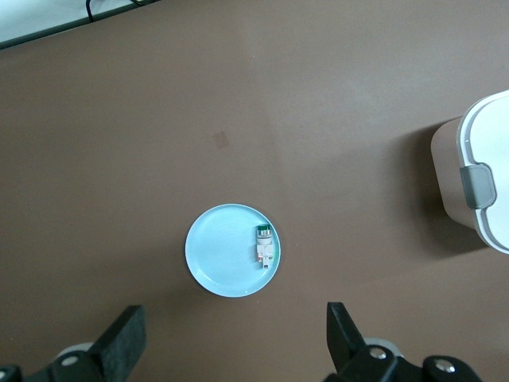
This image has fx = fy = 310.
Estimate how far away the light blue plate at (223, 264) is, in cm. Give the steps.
Actual span ≈ 18.4 cm
Opposite edges: (185, 250), (280, 250)
Span in pixels = 280 - 185 = 95 px
Distance from the camera = focal length * actual span / span in pixels = 310 * 18.4 / 95 = 60.0 cm
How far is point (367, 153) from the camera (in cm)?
58.9
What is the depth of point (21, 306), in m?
0.63
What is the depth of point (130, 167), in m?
0.60
